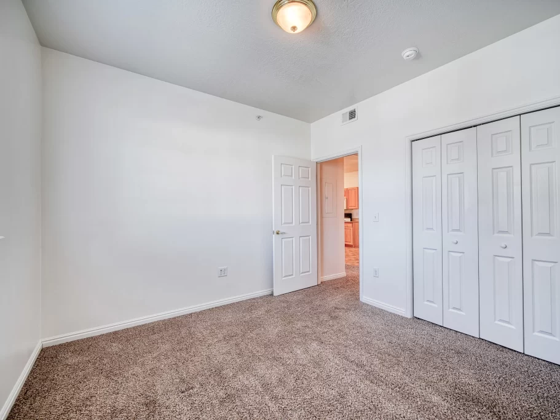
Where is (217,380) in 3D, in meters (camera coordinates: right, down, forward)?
(-0.44, 1.22, 1.79)

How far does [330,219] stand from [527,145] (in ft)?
8.97

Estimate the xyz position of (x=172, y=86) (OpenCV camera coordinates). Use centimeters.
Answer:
(-125, -145, 294)

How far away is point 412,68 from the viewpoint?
255 centimetres

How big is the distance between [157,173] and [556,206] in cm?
366

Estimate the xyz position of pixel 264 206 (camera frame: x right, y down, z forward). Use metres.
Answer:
(-0.22, -0.05, 3.65)

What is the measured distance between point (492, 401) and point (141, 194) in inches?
133

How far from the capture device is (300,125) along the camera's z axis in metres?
4.07

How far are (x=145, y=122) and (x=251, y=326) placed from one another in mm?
2498

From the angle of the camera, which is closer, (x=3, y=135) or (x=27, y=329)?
(x=3, y=135)

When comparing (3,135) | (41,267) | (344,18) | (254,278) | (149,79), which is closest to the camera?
(3,135)

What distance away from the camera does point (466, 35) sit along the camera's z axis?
2066 millimetres

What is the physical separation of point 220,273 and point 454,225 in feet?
8.93

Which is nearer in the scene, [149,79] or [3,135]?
[3,135]

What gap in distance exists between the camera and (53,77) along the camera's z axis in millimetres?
2349

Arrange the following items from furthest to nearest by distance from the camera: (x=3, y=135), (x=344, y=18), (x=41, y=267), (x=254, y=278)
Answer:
(x=254, y=278) → (x=41, y=267) → (x=344, y=18) → (x=3, y=135)

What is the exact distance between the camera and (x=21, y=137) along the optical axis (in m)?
1.80

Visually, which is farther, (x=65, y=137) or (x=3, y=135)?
(x=65, y=137)

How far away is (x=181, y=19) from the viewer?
6.41ft

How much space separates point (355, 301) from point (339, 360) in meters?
1.41

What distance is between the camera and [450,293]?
249 centimetres

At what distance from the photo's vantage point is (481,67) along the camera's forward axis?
2234 mm

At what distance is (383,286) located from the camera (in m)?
3.06
